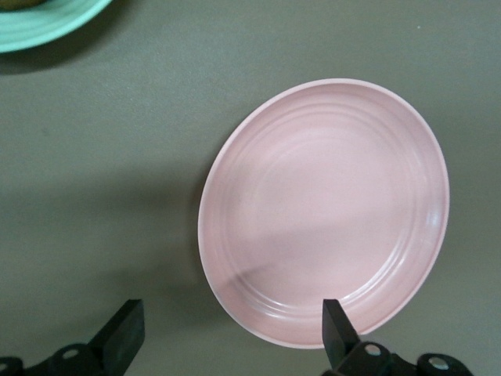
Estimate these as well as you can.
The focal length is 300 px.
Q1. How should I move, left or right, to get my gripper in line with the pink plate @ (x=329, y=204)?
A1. I'd say right.

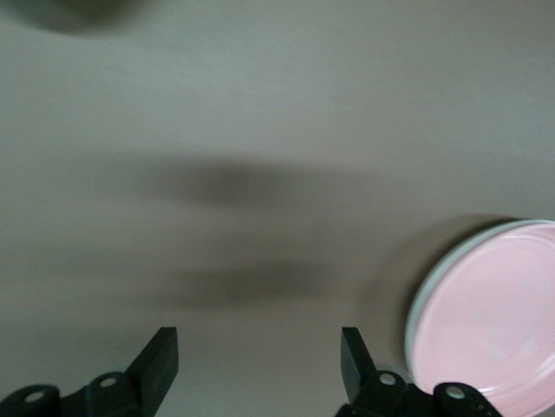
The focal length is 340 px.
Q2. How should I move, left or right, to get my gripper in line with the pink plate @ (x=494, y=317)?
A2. I'd say right.

